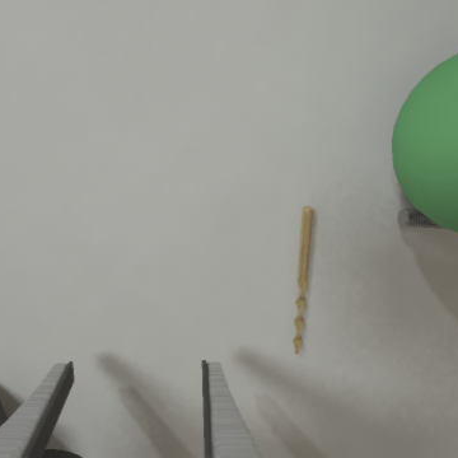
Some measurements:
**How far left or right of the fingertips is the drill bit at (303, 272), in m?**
About 0.046 m to the right, I think.

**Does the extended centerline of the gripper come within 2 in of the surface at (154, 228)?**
Yes

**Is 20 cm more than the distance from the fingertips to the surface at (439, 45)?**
Yes

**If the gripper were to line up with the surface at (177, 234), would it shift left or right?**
The surface at (177, 234)? right.

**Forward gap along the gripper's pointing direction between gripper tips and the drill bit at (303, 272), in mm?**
Approx. 19 mm.

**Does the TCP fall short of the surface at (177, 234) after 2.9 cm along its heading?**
No

